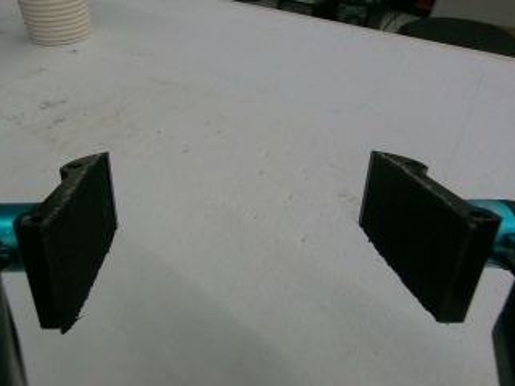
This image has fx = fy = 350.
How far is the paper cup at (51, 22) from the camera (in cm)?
37.1
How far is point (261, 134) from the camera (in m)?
0.258
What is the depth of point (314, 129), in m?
0.262
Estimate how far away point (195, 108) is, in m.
0.286
